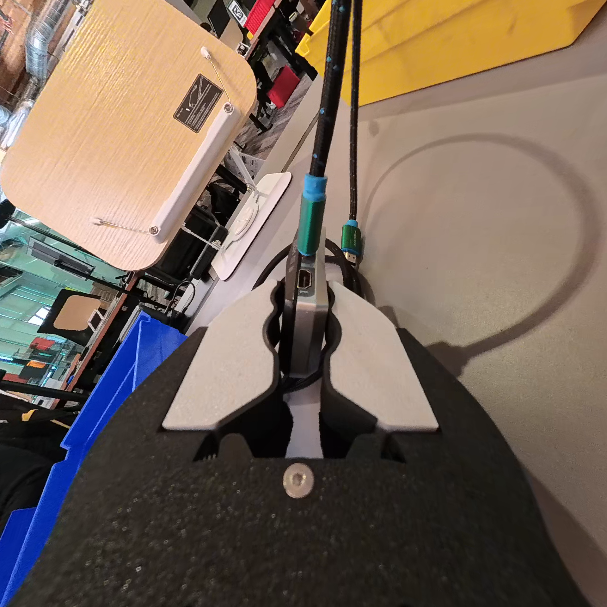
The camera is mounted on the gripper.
* **measured distance the surface at (411,93) to the surface at (97,401):** 0.541 m
* **the surface at (570,476) distance from viewpoint:** 0.095 m
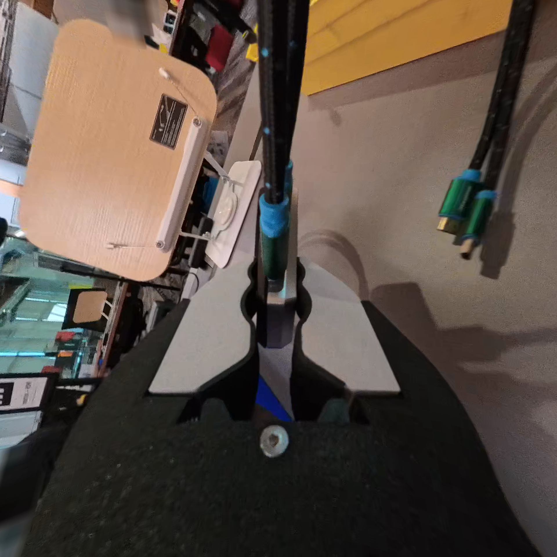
* **measured distance the surface at (459,82) to the surface at (265,163):** 0.236 m
* **the surface at (265,163) distance from viewpoint:** 0.067 m
